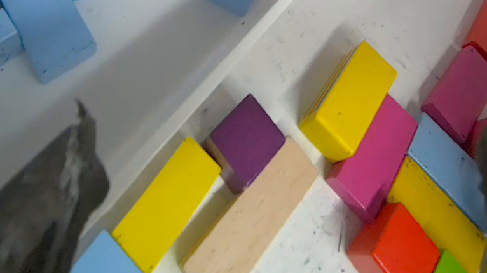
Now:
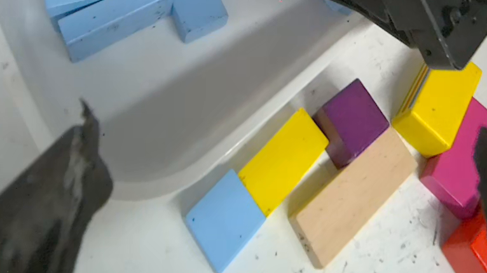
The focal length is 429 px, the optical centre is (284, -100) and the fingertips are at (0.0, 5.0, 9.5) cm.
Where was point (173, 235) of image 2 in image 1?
out of view
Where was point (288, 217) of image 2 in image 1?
[178, 264]
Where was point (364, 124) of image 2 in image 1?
[259, 143]
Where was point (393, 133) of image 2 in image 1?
[297, 141]
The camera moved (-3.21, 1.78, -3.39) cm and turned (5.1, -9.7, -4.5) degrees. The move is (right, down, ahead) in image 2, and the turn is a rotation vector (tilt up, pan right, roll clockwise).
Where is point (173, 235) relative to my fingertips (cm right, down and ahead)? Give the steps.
Match in image 1: out of view, so can't triangulate
Depth ≈ 21.2 cm
Right of the camera ≈ -5.5 cm
Down from the camera ≈ 15.6 cm
From the fingertips = (right, down, depth) - fingertips = (-5.5, 15.6, 21.2) - (0.0, 5.0, 9.5) = (-5.5, 10.6, 11.7) cm
If I closed now, would that point be between the fingertips? no
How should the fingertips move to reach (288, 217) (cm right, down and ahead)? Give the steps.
Match in image 1: (178, 264)
Lens distortion: small
Without the rotation = (178, 264) rotated by (-5.1, 9.7, 4.5) degrees = (216, 313)
Shift in y = 313 - 217 = 96 px
Pixels from centre = 313 - (-100) = 413 px
Depth = (focal length · move down - pixels from centre · move ahead) / shift = (429 · 1.78 - 413 · (-3.39)) / 96 = (763.62 - (-1400.07)) / 96 = 2163.69 / 96 = 22.5 cm
Right of the camera ≈ 0.2 cm
Down from the camera ≈ 15.6 cm
From the fingertips = (right, down, depth) - fingertips = (0.2, 15.6, 22.5) - (0.0, 5.0, 9.5) = (0.2, 10.6, 13.0) cm
If I closed now, would that point be between the fingertips? no
